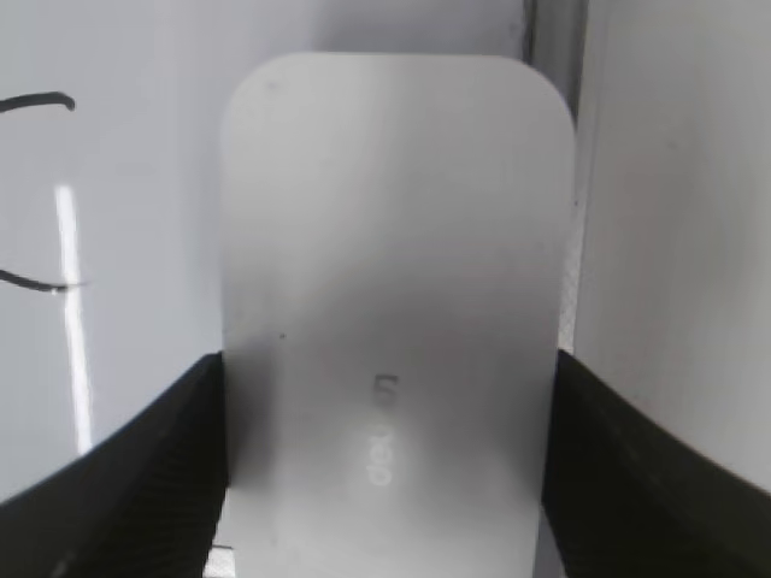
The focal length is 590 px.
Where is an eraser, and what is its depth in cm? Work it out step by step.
Location: (392, 325)
Opposite edges: (223, 315), (557, 315)
Size in the image = 557 - 223 = 334 px
Physical size ~ 5.8 cm
Depth = focal length * physical size / size in the image = 590 * 5.8 / 334 = 10.2 cm
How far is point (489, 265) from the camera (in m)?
0.101
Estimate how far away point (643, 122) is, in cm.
15.5
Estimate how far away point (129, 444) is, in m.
0.084
